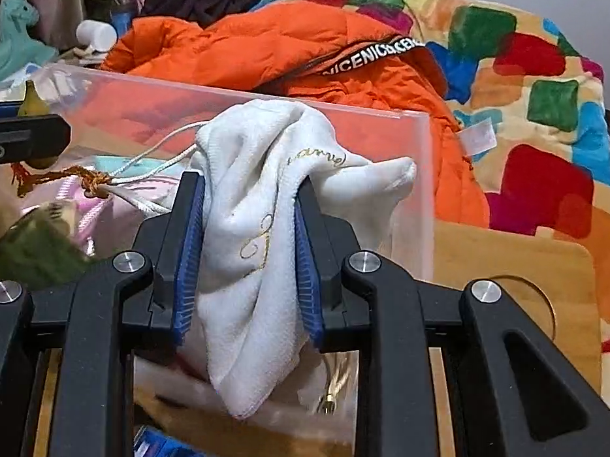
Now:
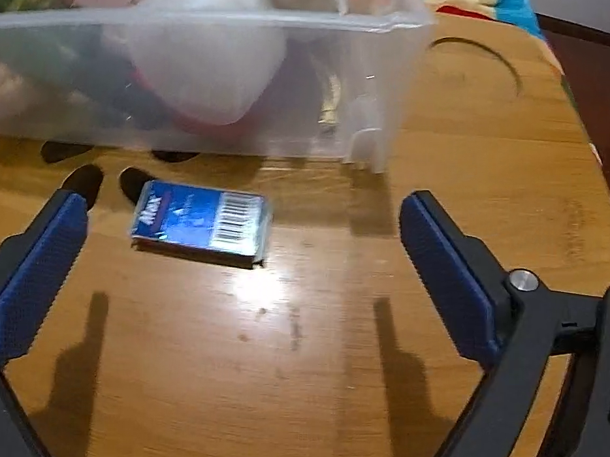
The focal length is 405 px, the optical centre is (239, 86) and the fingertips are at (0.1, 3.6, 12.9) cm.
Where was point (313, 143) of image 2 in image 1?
[305, 421]
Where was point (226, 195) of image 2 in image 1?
out of view
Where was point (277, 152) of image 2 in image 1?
[269, 424]
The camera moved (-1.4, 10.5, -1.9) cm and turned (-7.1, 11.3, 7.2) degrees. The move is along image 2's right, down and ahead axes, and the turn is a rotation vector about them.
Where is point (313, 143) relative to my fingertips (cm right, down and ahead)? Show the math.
In image 1: (305, 421)
Lens distortion: too large to triangulate
Depth by eye ≈ 16.8 cm
Right of the camera = (x - centre x) × depth / focal length = (313 - 239) × 16.8 / 405 = 3.1 cm
Down from the camera = (y - centre y) × depth / focal length = (143 - 86) × 16.8 / 405 = 2.4 cm
Offset = (right, down, depth) - fingertips = (3.1, 2.4, 16.8) - (0.1, 3.6, 12.9) = (3.0, -1.2, 3.9) cm
Between the fingers? no
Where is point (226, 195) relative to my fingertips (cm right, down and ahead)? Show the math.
In image 1: out of view, so can't triangulate
Depth by eye ≈ 15.2 cm
Right of the camera = (x - centre x) × depth / focal length = (226 - 239) × 15.2 / 405 = -0.5 cm
Down from the camera = (y - centre y) × depth / focal length = (195 - 86) × 15.2 / 405 = 4.1 cm
Offset = (right, down, depth) - fingertips = (-0.5, 4.1, 15.2) - (0.1, 3.6, 12.9) = (-0.6, 0.5, 2.3) cm
Between the fingers? no
